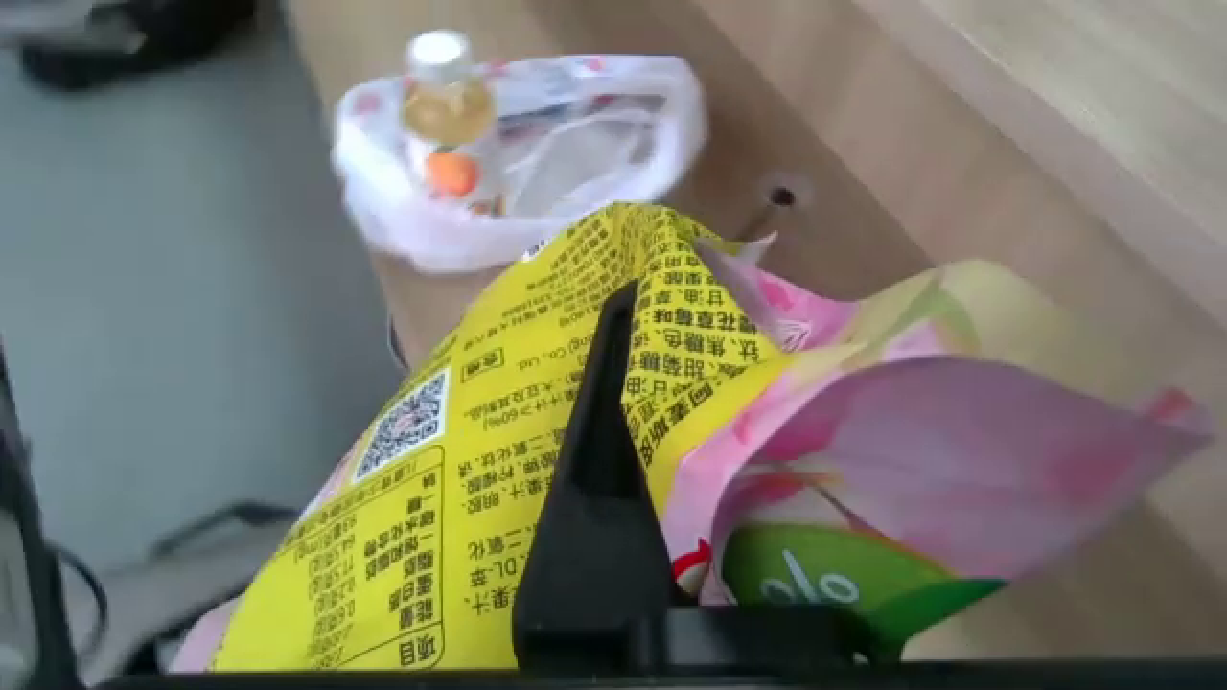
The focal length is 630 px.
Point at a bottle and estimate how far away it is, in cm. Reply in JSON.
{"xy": [449, 114], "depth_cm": 44.5}
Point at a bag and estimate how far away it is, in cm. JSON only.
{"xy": [602, 117], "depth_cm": 65.5}
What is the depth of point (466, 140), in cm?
46.3
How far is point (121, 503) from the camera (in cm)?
109.4
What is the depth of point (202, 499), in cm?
110.8
